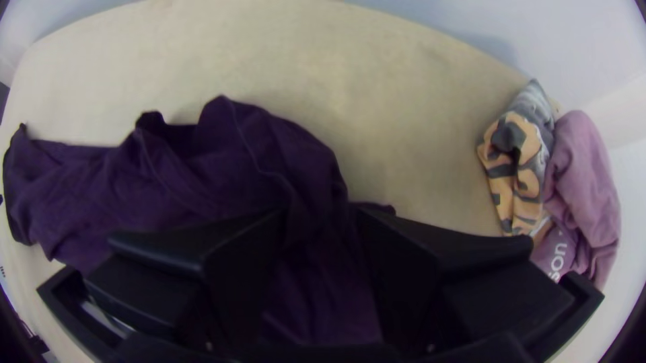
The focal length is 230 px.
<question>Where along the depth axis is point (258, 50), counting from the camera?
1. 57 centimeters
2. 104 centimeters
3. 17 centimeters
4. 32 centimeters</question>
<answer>3</answer>
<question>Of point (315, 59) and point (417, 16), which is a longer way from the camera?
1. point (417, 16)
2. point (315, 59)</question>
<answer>1</answer>
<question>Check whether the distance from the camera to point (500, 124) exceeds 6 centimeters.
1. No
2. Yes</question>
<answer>2</answer>
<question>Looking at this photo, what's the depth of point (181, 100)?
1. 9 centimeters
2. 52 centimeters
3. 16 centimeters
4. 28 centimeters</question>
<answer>3</answer>
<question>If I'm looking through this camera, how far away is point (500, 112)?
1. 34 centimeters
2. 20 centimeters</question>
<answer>2</answer>
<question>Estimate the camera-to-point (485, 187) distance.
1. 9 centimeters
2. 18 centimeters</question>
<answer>2</answer>
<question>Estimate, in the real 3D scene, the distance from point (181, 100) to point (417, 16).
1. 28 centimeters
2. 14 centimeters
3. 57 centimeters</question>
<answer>1</answer>
